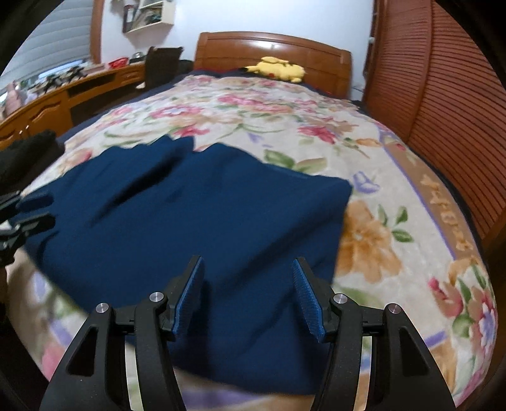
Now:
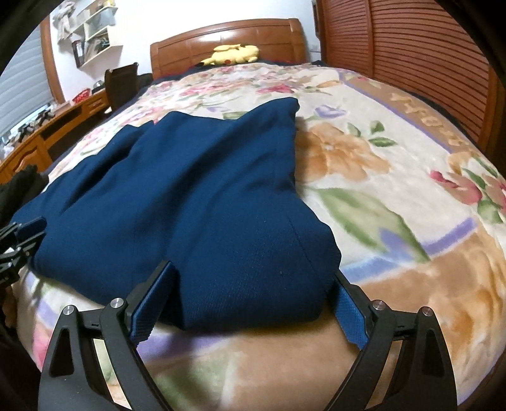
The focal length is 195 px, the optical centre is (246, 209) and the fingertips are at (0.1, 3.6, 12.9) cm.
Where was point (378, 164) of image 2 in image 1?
[393, 264]
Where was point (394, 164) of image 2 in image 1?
[405, 266]
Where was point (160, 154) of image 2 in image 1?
[205, 197]
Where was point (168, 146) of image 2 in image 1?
[215, 189]
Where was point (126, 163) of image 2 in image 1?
[165, 197]
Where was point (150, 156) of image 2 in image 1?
[194, 197]
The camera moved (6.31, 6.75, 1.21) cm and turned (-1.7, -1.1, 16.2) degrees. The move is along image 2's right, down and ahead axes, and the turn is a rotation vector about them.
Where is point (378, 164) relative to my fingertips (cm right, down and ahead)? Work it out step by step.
Match in image 1: (393, 264)
Lens distortion: too large to triangulate
Depth ≈ 19.9 cm
Right of the camera ≈ 16.5 cm
Down from the camera ≈ -5.6 cm
Offset = (right, down, depth) − fingertips = (16.5, -5.6, 19.9) − (0.1, 3.6, 12.9) = (16.4, -9.2, 7.0) cm
If I closed now, would that point be between the fingertips? no
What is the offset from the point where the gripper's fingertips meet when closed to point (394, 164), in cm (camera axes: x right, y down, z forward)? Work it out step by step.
Match in image 1: (405, 266)
Lens distortion: too large to triangulate
Depth ≈ 19.3 cm
Right of the camera ≈ 19.1 cm
Down from the camera ≈ -5.8 cm
Offset = (right, down, depth) − fingertips = (19.1, -5.8, 19.3) − (0.1, 3.6, 12.9) = (19.0, -9.4, 6.4) cm
If I closed now, would that point be between the fingertips? no
